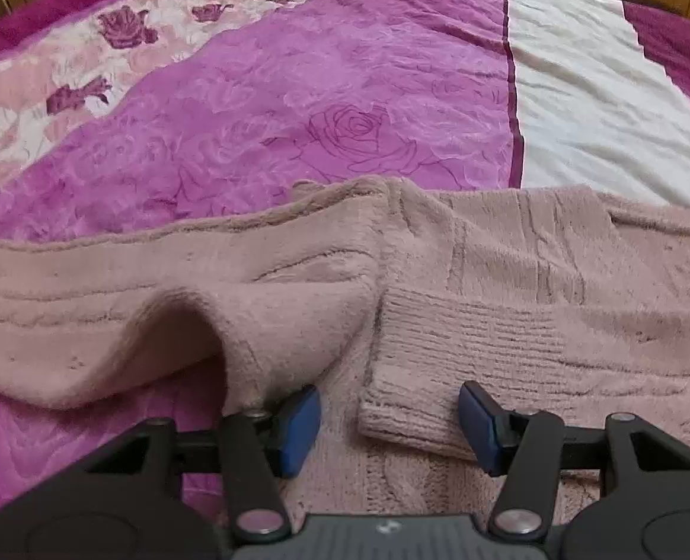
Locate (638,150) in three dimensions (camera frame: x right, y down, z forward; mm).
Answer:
(272, -124, 333)

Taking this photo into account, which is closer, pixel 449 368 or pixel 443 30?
pixel 449 368

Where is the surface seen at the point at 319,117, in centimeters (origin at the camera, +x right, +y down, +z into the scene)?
(-2.2, -12.7, 33.0)

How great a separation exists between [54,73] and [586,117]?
0.657 meters

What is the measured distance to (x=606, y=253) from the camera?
22.8 cm

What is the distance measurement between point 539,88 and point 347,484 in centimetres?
46.4

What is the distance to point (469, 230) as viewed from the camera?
23.6 cm

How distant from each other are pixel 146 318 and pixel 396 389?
90 mm

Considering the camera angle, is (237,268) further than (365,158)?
No

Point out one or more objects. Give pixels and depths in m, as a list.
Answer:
- pink cardigan (590, 301): 0.201 m
- raised hump (175, 330): 0.139 m

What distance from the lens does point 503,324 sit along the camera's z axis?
0.184 metres

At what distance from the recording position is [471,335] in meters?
0.179

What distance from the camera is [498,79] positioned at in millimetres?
447

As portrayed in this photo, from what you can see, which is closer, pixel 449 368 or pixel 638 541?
pixel 638 541

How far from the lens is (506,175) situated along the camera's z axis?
300 mm

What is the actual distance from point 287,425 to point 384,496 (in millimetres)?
59

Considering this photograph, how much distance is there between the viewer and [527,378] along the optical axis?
163 mm

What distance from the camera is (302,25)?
0.604 metres
